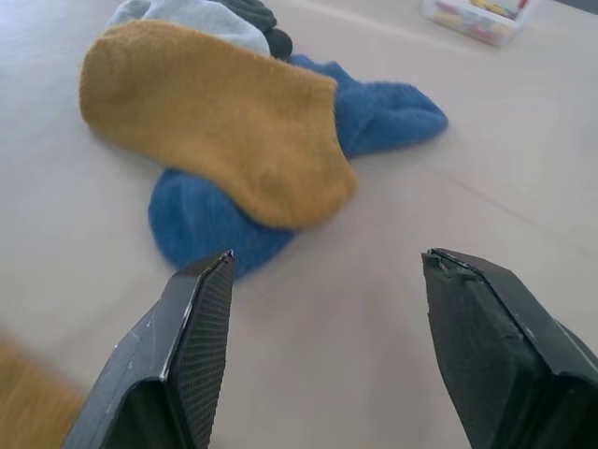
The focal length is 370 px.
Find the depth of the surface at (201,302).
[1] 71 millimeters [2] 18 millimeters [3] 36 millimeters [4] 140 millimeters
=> [1] 71 millimeters
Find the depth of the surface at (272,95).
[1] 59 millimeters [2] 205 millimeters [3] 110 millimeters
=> [2] 205 millimeters
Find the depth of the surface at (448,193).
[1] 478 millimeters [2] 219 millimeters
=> [2] 219 millimeters
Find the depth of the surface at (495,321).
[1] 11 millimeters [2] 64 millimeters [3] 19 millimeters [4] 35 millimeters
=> [2] 64 millimeters
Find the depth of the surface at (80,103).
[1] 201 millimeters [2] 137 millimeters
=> [1] 201 millimeters
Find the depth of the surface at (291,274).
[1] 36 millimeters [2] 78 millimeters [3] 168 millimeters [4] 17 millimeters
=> [3] 168 millimeters
